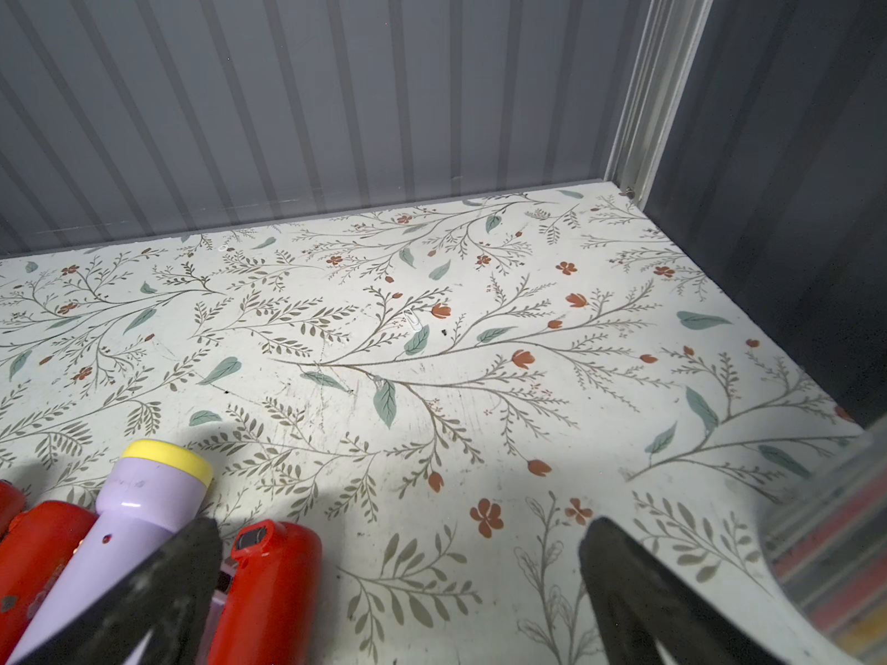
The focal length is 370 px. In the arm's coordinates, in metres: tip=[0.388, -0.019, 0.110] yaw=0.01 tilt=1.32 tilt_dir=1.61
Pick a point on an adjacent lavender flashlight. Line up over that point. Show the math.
Adjacent lavender flashlight: pixel (149, 500)
Where the gripper would land: (427, 640)
Offset right in the image ≈ -0.129 m
Offset up in the image ≈ 0.043 m
Image right, in the arm's axes = (cos(yaw), sin(yaw)) = (cos(0.01), sin(0.01)) = (1.000, 0.010)
Image up, in the arm's axes = (-sin(yaw), cos(yaw)) = (-0.010, 1.000)
Move = offset right × image right + offset up × image up = -0.129 × (1.000, 0.010) + 0.043 × (-0.010, 1.000) = (-0.129, 0.042) m
Goal = tip + move = (0.388, -0.019) + (-0.129, 0.042) = (0.259, 0.023) m
Length of the move = √((-0.129)² + 0.042²) = 0.136 m
Already lined up (within 0.02 m)? 0.136 ≥ 0.02, so no
